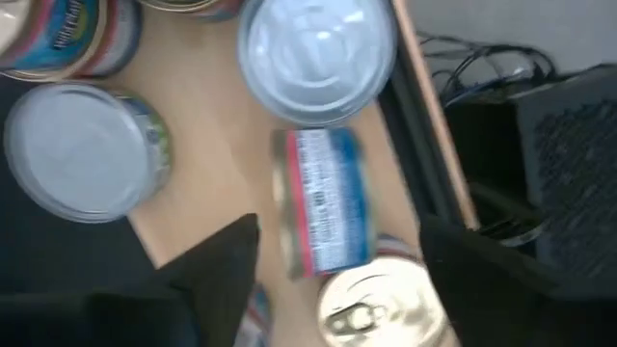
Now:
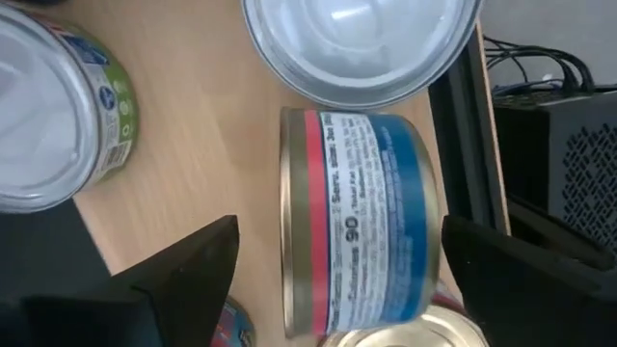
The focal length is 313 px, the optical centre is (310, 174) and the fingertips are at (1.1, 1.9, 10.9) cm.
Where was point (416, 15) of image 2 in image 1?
[354, 59]
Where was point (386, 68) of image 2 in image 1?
[339, 96]
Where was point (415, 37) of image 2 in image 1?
[355, 72]
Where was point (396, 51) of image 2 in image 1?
[344, 83]
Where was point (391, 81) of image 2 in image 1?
[343, 104]
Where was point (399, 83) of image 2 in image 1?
[348, 105]
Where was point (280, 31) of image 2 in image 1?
[265, 79]
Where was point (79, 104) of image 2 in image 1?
[135, 144]
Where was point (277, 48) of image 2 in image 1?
[265, 91]
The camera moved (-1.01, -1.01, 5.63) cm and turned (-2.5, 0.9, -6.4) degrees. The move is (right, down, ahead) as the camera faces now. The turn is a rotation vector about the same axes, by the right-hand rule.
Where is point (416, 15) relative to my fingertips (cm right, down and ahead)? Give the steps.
Same point in image 1: (354, 59)
Lens distortion: small
Corrected for the turn = (354, 59) rotated by (2.5, -0.9, 6.4) degrees = (363, 49)
Parallax in x = 363 - 416 = -53 px
Pixels from centre = 363 - 310 = 53 px
Depth = (focal length × move right - pixels from centre × move ahead) / parallax = (313 × (-1.01) - 53 × 5.63) / (-53) = (-316.13 - 298.39) / (-53) = -614.52 / (-53) = 11.6 cm
Right of the camera = (x - centre x) × depth / focal length = (416 - 310) × 11.6 / 313 = 3.9 cm
Down from the camera = (y - centre y) × depth / focal length = (15 - 174) × 11.6 / 313 = -5.9 cm
Offset = (right, down, depth) - fingertips = (3.9, -5.9, 11.6) - (1.1, 1.9, 10.9) = (2.8, -7.8, 0.7) cm
Between the fingers? no
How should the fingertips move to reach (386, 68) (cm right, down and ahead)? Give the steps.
Same point in image 1: (339, 96)
Lens distortion: small
Corrected for the turn = (339, 96) rotated by (2.5, -0.9, 6.4) degrees = (344, 85)
Parallax in x = 344 - 386 = -42 px
Pixels from centre = 344 - 310 = 34 px
Depth = (focal length × move right - pixels from centre × move ahead) / parallax = (313 × (-1.01) - 34 × 5.63) / (-42) = (-316.13 - 191.42) / (-42) = -507.55 / (-42) = 12.1 cm
Right of the camera = (x - centre x) × depth / focal length = (386 - 310) × 12.1 / 313 = 2.9 cm
Down from the camera = (y - centre y) × depth / focal length = (68 - 174) × 12.1 / 313 = -4.1 cm
Offset = (right, down, depth) - fingertips = (2.9, -4.1, 12.1) - (1.1, 1.9, 10.9) = (1.8, -6.0, 1.2) cm
Between the fingers? no
